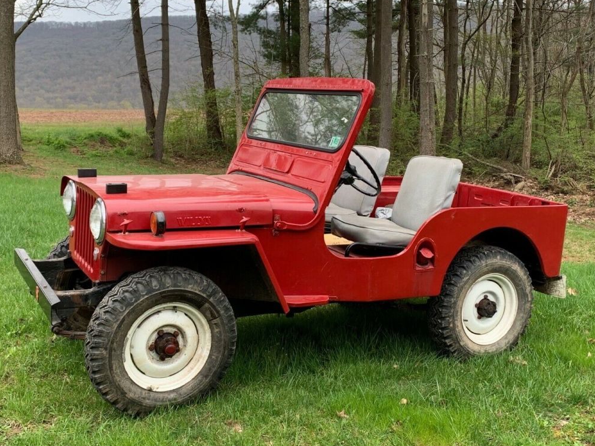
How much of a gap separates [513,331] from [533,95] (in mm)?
14947

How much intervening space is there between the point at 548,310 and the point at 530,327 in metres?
0.57

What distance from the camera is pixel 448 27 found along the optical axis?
64.3ft

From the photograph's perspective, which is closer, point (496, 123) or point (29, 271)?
point (29, 271)

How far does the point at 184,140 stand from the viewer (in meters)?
21.8

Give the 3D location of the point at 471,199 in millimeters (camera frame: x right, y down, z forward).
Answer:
(1453, -200, 5207)

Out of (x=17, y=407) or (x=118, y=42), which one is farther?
(x=118, y=42)

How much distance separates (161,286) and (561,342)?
3.01 metres

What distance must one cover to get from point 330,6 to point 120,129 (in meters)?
9.47

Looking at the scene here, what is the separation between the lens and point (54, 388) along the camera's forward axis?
11.5 feet

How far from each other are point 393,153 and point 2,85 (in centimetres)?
1120

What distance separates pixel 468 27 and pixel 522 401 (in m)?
28.5

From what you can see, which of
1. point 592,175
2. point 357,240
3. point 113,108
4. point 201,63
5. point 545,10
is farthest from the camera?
point 113,108

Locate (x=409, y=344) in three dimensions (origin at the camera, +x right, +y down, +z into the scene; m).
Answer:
(0.79, 0.86, 4.39)

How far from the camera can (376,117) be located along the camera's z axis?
19.3 meters

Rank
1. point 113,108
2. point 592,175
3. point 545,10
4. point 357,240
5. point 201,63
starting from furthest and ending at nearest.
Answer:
point 113,108 > point 201,63 > point 545,10 > point 592,175 > point 357,240

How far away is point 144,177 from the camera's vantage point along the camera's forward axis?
401 cm

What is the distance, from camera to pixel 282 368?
3.91 m

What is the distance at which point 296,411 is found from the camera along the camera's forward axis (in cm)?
335

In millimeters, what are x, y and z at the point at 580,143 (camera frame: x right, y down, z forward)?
(8305, -2334, 18368)

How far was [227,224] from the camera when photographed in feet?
10.8

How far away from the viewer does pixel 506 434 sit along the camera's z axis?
10.4 feet

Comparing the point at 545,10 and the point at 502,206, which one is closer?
the point at 502,206
